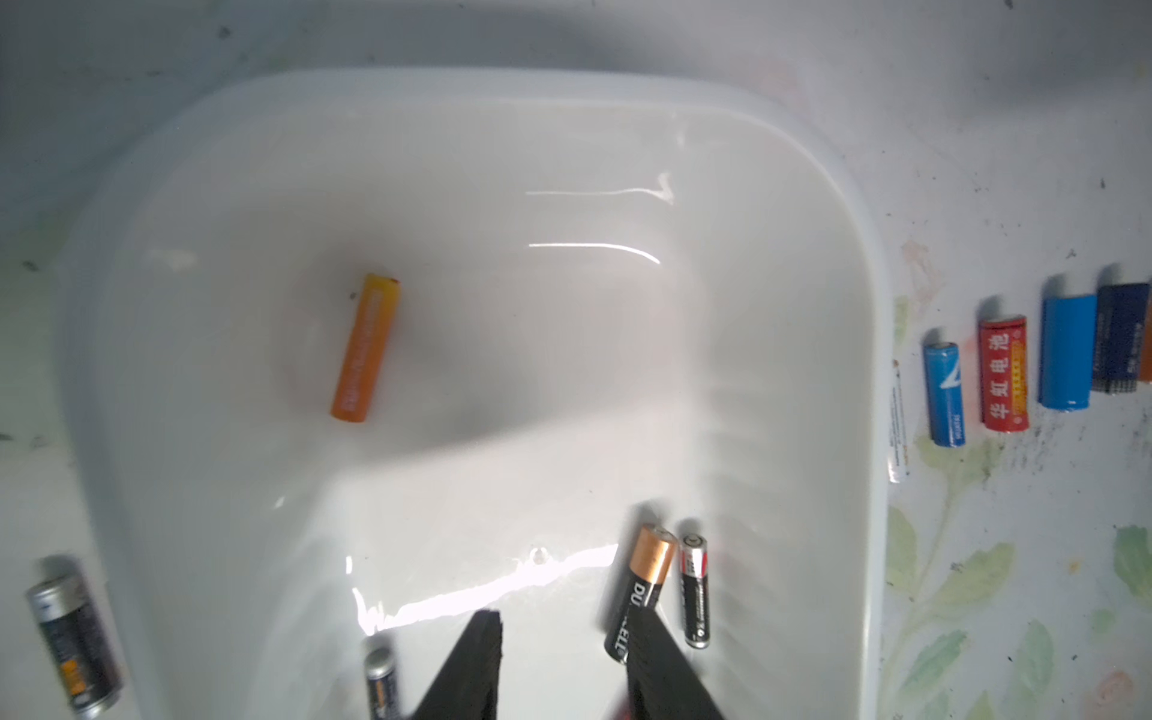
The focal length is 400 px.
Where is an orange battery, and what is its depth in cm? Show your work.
Pixel: (381, 288)
Endpoints: (347, 421), (384, 278)
Span in pixels = sqrt((384 - 347)**2 + (421 - 278)**2) = 148 px
Physical span ~ 4.4 cm
Depth = focal length * physical span / span in pixels = 400 * 4.4 / 148 = 11.9 cm
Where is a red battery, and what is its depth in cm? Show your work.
Pixel: (1002, 333)
Endpoints: (1002, 318), (1005, 432)
Span in pixels = sqrt((1005 - 1002)**2 + (432 - 318)**2) = 114 px
Physical span ~ 4.7 cm
Depth = focal length * physical span / span in pixels = 400 * 4.7 / 114 = 16.5 cm
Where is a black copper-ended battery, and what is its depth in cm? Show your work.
Pixel: (654, 553)
Endpoints: (615, 659), (662, 528)
Span in pixels = sqrt((662 - 615)**2 + (659 - 528)**2) = 139 px
Physical span ~ 5.3 cm
Depth = focal length * physical span / span in pixels = 400 * 5.3 / 139 = 15.3 cm
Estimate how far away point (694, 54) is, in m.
0.137
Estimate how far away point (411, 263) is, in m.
0.127
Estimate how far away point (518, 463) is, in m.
0.143
